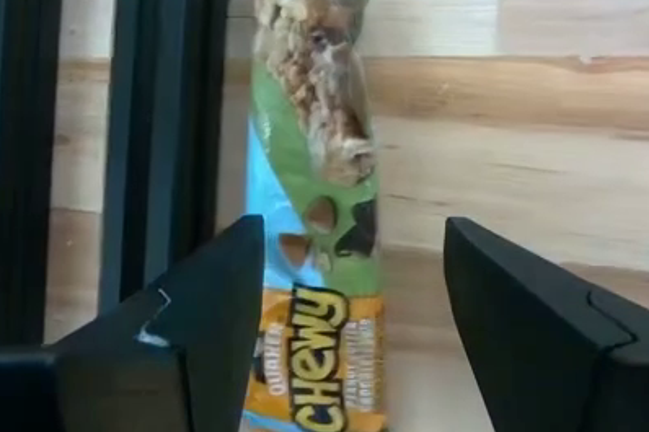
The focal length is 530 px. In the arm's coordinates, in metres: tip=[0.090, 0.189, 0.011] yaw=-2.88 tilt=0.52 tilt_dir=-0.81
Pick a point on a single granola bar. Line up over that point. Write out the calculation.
Single granola bar: pixel (310, 108)
Going straight down, the gripper lands at: (355, 238)
Offset right in the image ~ -0.007 m
Offset up in the image ~ 0.027 m
Image right, in the arm's axes = (cos(yaw), sin(yaw)) = (cos(-2.88), sin(-2.88)) = (-0.966, -0.259)
Image up, in the arm's axes = (-sin(yaw), cos(yaw)) = (0.259, -0.966)
Move = offset right * image right + offset up * image up = -0.007 * (-0.966, -0.259) + 0.027 * (0.259, -0.966) = (0.014, -0.024) m
New position = tip + move = (0.090, 0.189) + (0.014, -0.024) = (0.104, 0.165) m
Length of the move = sqrt(0.014**2 + (-0.024)**2) = 0.028 m
Lined up before the move (within 0.02 m)? 0.028 >= 0.02, so no
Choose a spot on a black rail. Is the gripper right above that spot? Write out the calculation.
Black rail: pixel (41, 93)
Going straight down, the gripper lands at: (355, 238)
Offset right in the image ~ -0.089 m
Offset up in the image ~ 0.037 m
Image right, in the arm's axes = (cos(yaw), sin(yaw)) = (cos(-2.88), sin(-2.88)) = (-0.966, -0.259)
Image up, in the arm's axes = (-sin(yaw), cos(yaw)) = (0.259, -0.966)
Move = offset right * image right + offset up * image up = -0.089 * (-0.966, -0.259) + 0.037 * (0.259, -0.966) = (0.096, -0.013) m
New position = tip + move = (0.090, 0.189) + (0.096, -0.013) = (0.186, 0.176) m
Length of the move = sqrt(0.096**2 + (-0.013)**2) = 0.097 m
Lined up (within 0.02 m)? 0.097 >= 0.02, so no
